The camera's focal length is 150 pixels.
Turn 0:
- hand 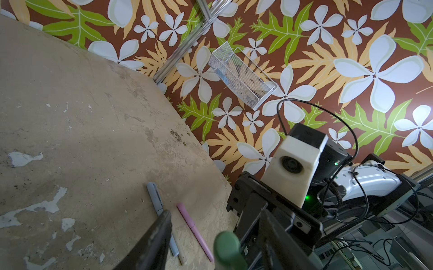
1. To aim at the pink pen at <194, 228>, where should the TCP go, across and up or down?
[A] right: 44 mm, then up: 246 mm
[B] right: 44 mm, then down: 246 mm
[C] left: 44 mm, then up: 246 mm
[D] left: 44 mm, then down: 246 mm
[D] left: 44 mm, then down: 246 mm
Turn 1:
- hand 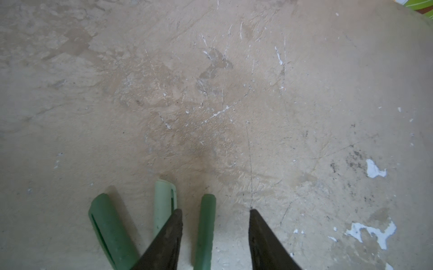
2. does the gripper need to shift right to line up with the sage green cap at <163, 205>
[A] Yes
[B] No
[B] No
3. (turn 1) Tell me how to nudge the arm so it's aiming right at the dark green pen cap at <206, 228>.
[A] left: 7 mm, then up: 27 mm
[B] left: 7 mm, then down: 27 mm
[B] left: 7 mm, then down: 27 mm
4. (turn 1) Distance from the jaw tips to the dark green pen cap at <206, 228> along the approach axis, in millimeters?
13 mm
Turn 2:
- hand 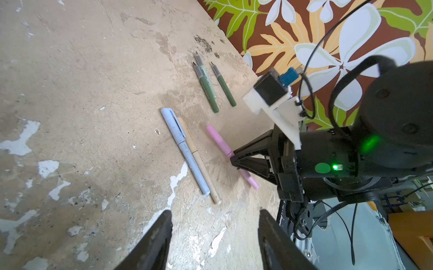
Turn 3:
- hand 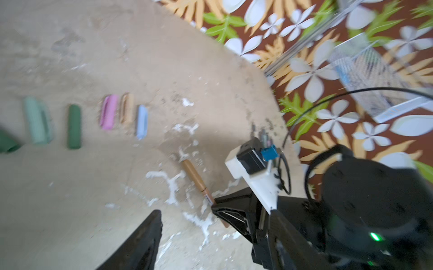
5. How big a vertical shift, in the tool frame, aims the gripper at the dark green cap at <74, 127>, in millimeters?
up: 5 mm
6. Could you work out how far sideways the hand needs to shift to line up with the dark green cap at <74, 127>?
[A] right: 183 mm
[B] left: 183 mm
[B] left: 183 mm
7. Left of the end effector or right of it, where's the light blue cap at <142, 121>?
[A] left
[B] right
[A] left
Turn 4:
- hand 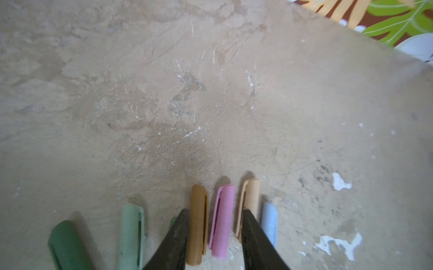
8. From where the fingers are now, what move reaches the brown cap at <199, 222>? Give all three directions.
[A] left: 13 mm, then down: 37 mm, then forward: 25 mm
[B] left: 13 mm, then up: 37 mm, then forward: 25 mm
[A] left: 13 mm, then down: 37 mm, then forward: 25 mm
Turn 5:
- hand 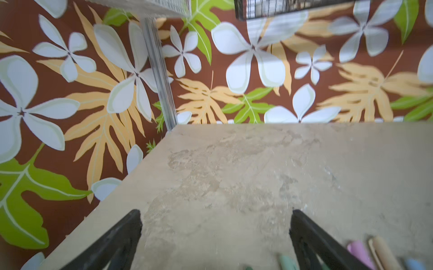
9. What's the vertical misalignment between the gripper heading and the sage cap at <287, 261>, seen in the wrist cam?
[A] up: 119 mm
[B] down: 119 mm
[B] down: 119 mm
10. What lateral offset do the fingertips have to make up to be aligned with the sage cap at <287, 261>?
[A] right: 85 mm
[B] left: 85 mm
[A] right: 85 mm
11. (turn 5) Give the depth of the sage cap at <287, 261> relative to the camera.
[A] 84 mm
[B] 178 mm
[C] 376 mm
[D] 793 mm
[B] 178 mm
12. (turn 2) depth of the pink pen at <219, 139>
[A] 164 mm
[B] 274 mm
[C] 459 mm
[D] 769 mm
[B] 274 mm
